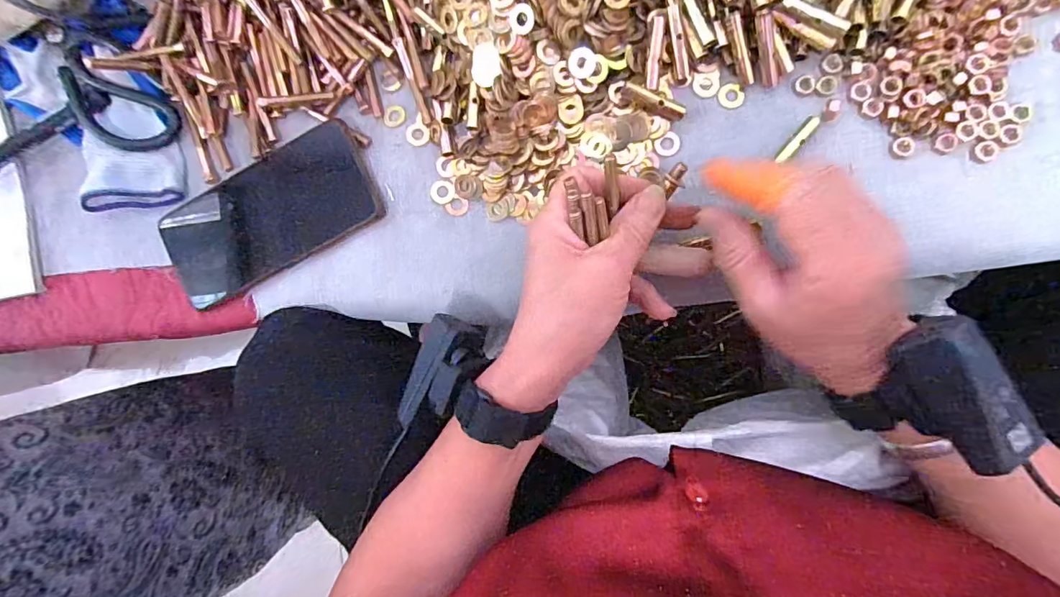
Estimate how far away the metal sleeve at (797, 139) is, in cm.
31.9
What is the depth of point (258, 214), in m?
0.363
